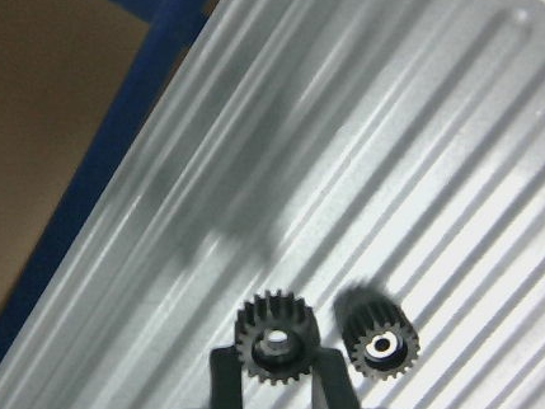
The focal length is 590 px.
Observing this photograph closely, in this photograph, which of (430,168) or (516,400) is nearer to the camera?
(430,168)

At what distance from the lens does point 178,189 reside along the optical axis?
0.559 ft

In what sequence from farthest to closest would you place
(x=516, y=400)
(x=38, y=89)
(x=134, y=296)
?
1. (x=516, y=400)
2. (x=134, y=296)
3. (x=38, y=89)

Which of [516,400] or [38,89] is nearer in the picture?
[38,89]

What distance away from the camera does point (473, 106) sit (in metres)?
0.169

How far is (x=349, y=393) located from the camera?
13.6 cm

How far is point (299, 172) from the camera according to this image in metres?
0.172

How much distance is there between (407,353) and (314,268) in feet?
0.121

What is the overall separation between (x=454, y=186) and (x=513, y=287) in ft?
0.130

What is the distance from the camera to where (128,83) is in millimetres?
161

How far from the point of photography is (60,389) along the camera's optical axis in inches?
7.47

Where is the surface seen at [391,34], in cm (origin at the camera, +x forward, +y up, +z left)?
(16.1, 4.6, -3.2)

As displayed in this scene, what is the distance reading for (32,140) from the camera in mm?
164

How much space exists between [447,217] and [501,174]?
0.020m

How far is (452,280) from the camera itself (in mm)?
187

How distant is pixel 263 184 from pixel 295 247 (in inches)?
0.87

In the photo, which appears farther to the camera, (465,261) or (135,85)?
(465,261)

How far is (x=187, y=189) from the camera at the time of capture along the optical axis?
0.560 ft

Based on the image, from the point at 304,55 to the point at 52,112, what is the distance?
72 mm

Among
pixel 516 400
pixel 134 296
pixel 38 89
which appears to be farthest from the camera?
pixel 516 400

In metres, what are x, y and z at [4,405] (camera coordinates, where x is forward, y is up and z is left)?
(0.190, -0.065, 0.087)

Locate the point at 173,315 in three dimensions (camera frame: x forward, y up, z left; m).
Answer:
(0.184, -0.035, 0.031)
